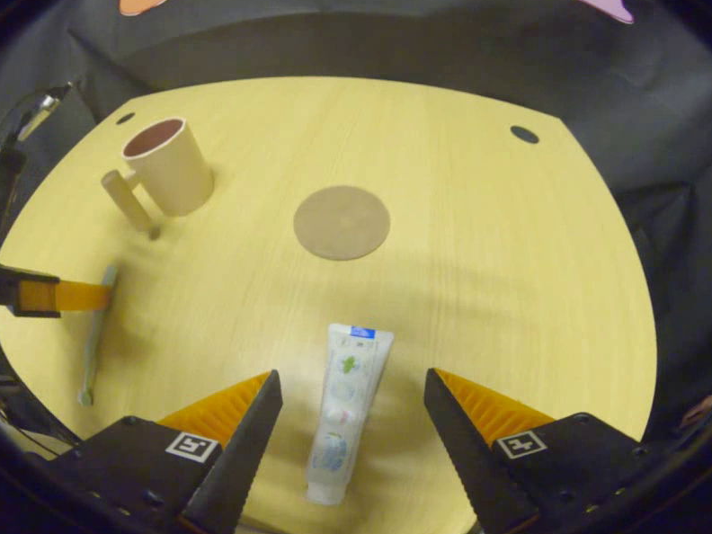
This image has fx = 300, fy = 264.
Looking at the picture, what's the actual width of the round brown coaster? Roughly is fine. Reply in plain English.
That'd be about 84 mm.
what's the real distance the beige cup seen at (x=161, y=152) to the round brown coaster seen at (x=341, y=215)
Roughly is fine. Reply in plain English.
That's roughly 173 mm.
